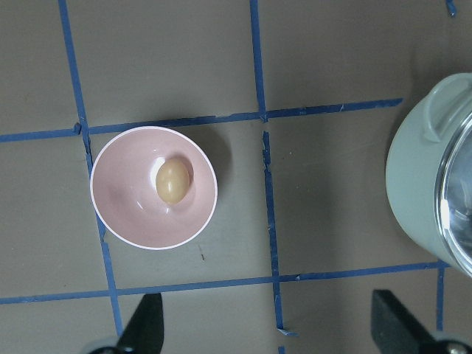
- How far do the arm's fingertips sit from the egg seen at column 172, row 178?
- About 0.29 m straight-line.
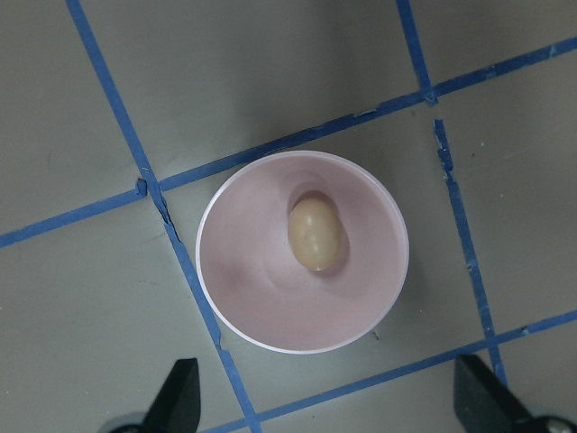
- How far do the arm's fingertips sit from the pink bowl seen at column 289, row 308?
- About 0.18 m straight-line.
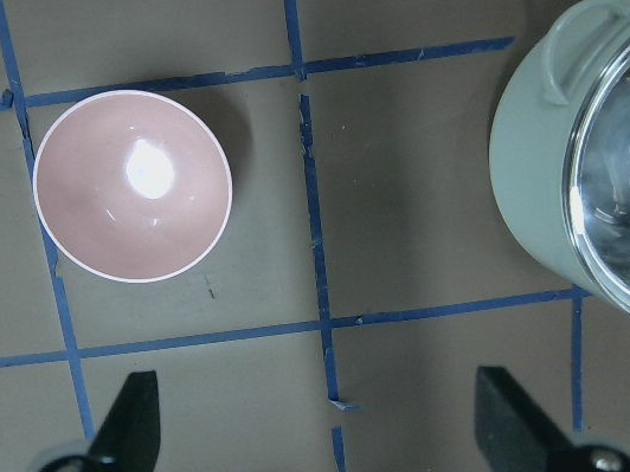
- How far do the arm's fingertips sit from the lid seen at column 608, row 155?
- About 0.39 m straight-line.
